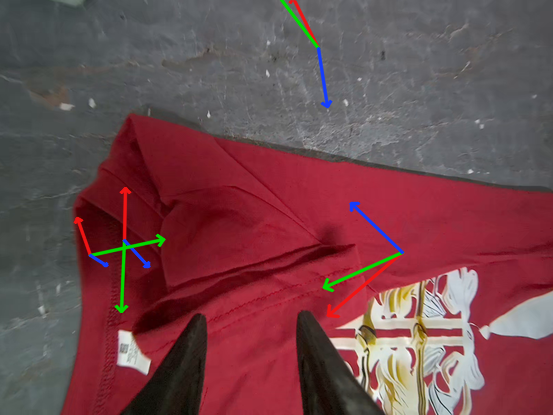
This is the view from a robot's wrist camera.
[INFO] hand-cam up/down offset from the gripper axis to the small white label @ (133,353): Down 5 centimetres.
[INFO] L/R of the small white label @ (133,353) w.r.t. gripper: Left.
